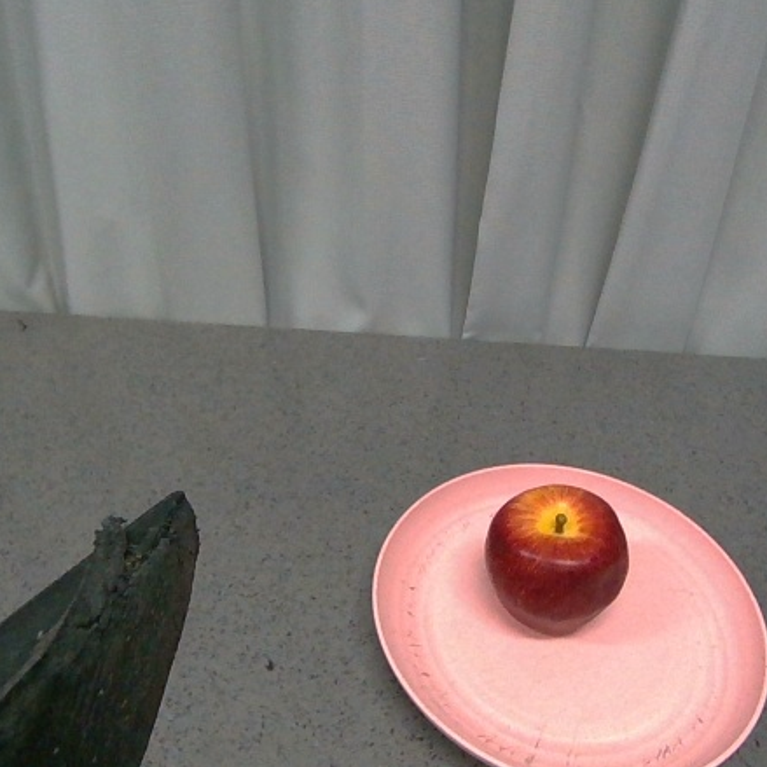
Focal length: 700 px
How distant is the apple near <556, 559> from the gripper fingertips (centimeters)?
28.6
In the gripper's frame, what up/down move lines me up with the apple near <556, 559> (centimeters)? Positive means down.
19.7
